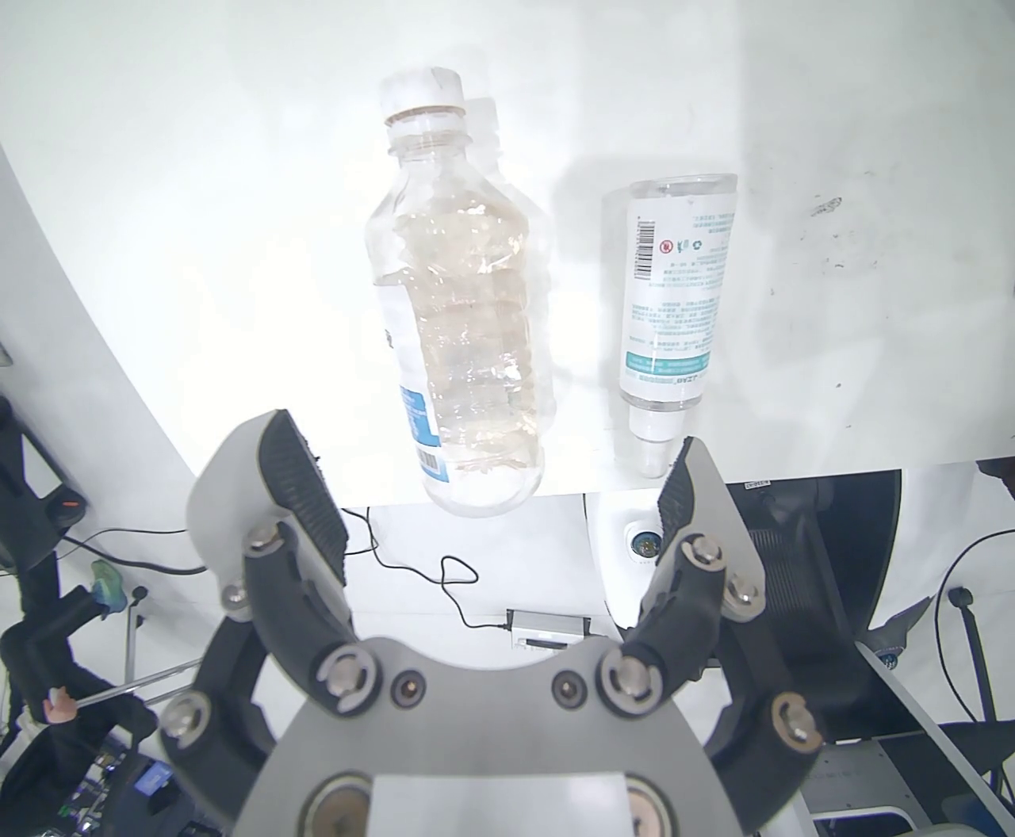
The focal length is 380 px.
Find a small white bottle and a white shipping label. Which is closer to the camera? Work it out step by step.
Small white bottle: pixel (678, 219), depth ≈ 13.4 cm
White shipping label: pixel (396, 306), depth ≈ 16.0 cm
Depths: 13.4 < 16.0
Answer: small white bottle
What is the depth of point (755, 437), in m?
0.213
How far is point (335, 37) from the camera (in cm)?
14.9
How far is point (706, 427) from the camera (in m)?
0.215
